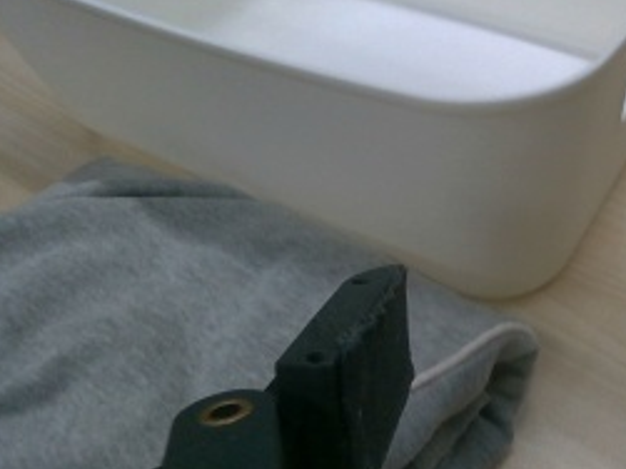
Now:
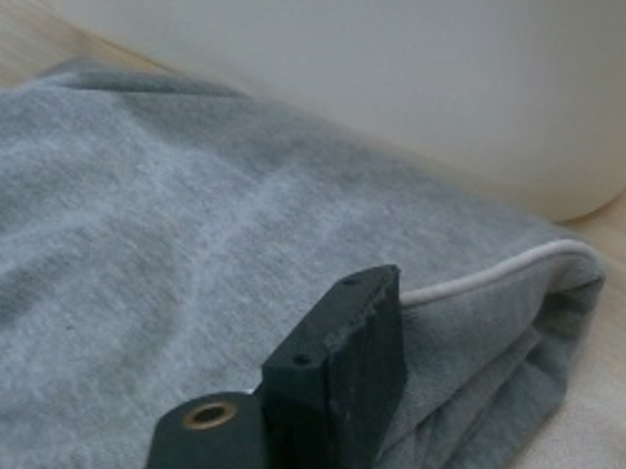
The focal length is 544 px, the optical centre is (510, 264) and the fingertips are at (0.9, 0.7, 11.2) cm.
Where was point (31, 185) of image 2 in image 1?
[66, 283]
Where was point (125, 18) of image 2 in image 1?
[138, 125]
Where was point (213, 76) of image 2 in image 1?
[216, 177]
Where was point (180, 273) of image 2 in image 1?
[191, 352]
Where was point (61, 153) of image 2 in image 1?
[89, 253]
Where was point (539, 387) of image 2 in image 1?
[491, 438]
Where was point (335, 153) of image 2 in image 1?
[322, 250]
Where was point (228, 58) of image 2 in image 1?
[228, 162]
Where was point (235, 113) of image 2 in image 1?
[237, 214]
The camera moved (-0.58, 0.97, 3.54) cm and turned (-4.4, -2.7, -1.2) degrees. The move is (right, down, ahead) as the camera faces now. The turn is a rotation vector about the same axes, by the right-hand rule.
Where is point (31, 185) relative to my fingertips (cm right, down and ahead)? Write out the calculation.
Same point in image 1: (66, 283)
Lens distortion: small
With the camera's turn undone = (66, 283) rotated by (4.4, 2.7, 1.2) degrees = (107, 233)
Parallax in x = 107 − 31 = 76 px
Pixels from centre = 107 − 510 = -403 px
Depth = (focal length × move right − pixels from centre × move ahead) / parallax = (544 × (-0.58) − (-403) × 3.54) / 76 = (-315.52 − (-1426.62)) / 76 = 1111.1 / 76 = 14.6 cm
Right of the camera = (x − centre x) × depth / focal length = (31 − 510) × 14.6 / 544 = -12.9 cm
Down from the camera = (y − centre y) × depth / focal length = (185 − 264) × 14.6 / 544 = -2.1 cm
From the fingertips = (right, down, depth) − fingertips = (-12.9, -2.1, 14.6) − (0.9, 0.7, 11.2) = (-13.8, -2.8, 3.4) cm
Would closing now pinch that exact spot? no
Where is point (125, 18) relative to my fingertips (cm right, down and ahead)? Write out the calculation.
Same point in image 1: (138, 125)
Lens distortion: small
With the camera's turn undone = (138, 125) rotated by (4.4, 2.7, 1.2) degrees = (170, 77)
Parallax in y = 77 − 18 = 59 px
Pixels from centre = 77 − 264 = -187 px
Depth = (focal length × move down − pixels from centre × move ahead) / parallax = (544 × 0.97 − (-187) × 3.54) / 59 = (527.68 − (-661.98)) / 59 = 1189.66 / 59 = 20.2 cm
Right of the camera = (x − centre x) × depth / focal length = (125 − 510) × 20.2 / 544 = -14.3 cm
Down from the camera = (y − centre y) × depth / focal length = (18 − 264) × 20.2 / 544 = -9.1 cm
From the fingertips = (right, down, depth) − fingertips = (-14.3, -9.1, 20.2) − (0.9, 0.7, 11.2) = (-15.2, -9.8, 9.0) cm
Would closing now pinch that exact spot? no
